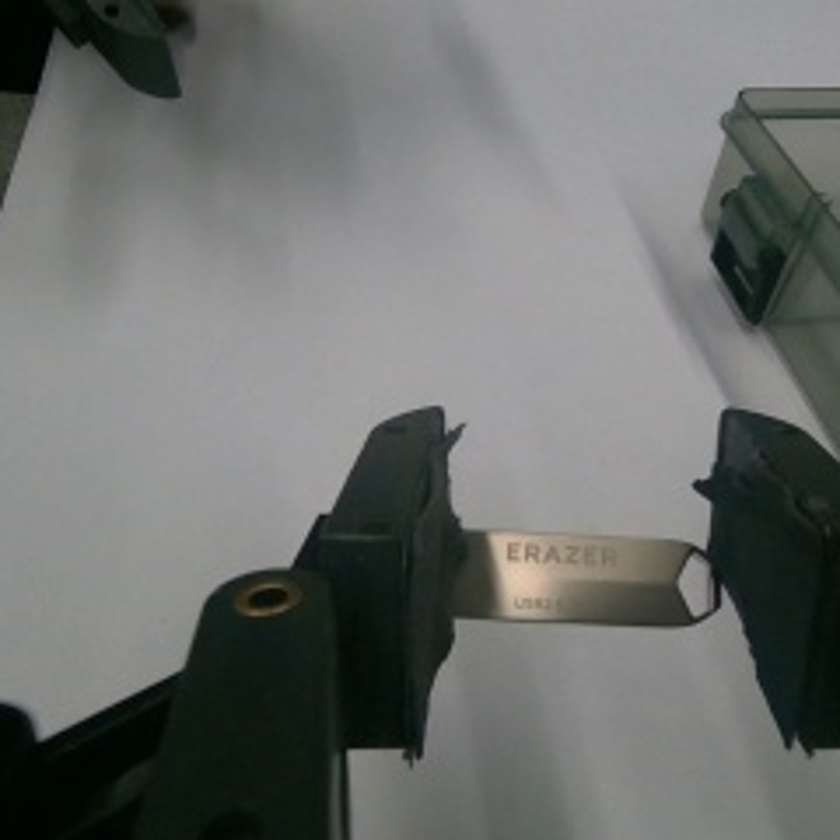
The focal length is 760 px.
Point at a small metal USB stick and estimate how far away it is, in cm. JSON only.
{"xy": [582, 579], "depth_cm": 8.8}
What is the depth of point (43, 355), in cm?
18.1
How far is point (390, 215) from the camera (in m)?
0.227
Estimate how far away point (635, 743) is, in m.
0.138
